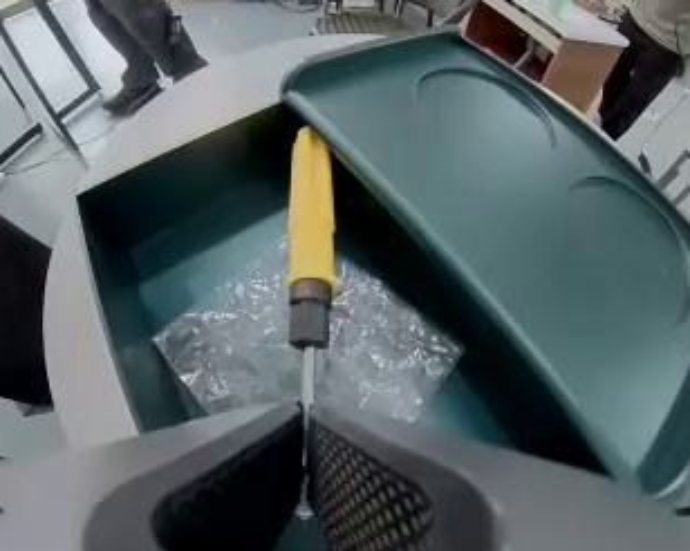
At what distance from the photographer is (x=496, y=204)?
0.452ft

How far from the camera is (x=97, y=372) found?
15.3 centimetres

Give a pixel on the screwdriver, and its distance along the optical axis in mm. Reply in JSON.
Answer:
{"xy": [308, 216], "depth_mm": 134}

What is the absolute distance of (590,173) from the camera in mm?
152

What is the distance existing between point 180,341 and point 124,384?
2.47 inches

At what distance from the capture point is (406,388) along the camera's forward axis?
0.522ft

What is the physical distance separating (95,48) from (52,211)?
4.499ft

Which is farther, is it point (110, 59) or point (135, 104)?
point (110, 59)

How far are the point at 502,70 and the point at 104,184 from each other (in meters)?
0.240

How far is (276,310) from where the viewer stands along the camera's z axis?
17.1 cm

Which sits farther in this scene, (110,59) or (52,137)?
(110,59)

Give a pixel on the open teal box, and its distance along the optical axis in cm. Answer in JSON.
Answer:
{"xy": [119, 281], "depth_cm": 14.7}

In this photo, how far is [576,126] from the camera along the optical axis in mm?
164

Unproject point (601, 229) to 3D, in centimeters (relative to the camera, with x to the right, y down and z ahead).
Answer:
(11.9, -1.9, 13.7)

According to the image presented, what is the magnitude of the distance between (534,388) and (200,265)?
0.174 m

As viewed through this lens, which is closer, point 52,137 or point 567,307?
point 567,307

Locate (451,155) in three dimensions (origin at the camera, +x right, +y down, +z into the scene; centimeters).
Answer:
(5.0, -5.5, 14.9)

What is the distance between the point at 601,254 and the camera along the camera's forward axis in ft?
0.429

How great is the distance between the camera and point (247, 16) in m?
1.670
